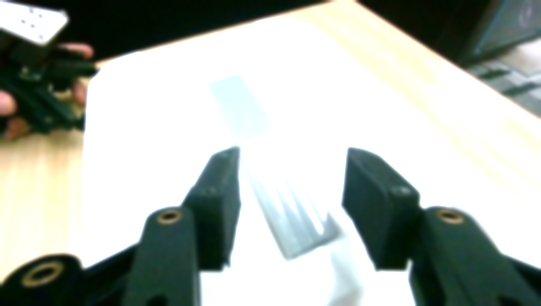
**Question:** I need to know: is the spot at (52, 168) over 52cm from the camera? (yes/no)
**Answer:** No

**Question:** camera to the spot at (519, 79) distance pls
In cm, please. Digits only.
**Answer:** 134.6

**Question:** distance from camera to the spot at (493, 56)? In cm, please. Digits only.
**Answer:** 145.9

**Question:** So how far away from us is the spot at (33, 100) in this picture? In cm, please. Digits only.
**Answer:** 28.1

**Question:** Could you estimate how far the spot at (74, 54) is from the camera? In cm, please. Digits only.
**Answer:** 33.7

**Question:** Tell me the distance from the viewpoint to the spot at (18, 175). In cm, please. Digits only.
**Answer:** 30.6

